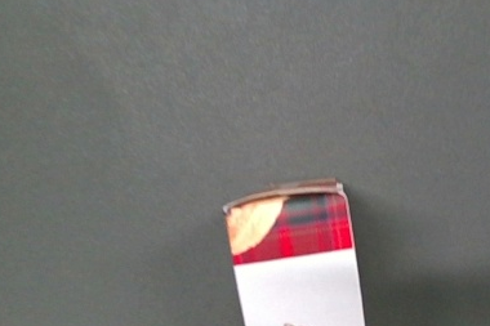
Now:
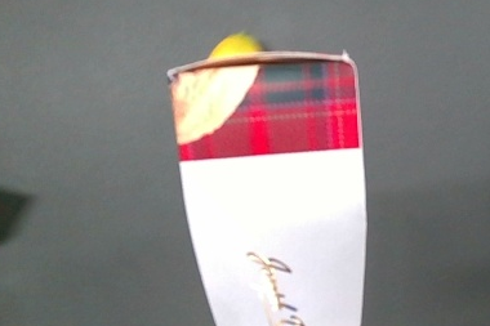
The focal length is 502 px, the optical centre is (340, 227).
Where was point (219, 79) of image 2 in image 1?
moved
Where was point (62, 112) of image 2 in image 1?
out of view
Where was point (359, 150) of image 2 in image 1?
moved
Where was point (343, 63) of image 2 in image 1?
moved
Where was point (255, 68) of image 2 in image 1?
moved
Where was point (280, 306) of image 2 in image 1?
moved
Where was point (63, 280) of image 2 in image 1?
out of view
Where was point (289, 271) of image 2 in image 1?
moved
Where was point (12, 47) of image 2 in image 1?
out of view
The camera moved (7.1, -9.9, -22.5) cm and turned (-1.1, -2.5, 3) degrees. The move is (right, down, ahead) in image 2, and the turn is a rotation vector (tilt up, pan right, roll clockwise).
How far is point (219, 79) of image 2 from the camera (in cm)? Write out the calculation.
In image 1: it moved, so can't triangulate
Depth by eye ≈ 9.7 cm
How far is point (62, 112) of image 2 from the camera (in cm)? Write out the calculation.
In image 1: out of view, so can't triangulate
Depth by eye ≈ 40.5 cm
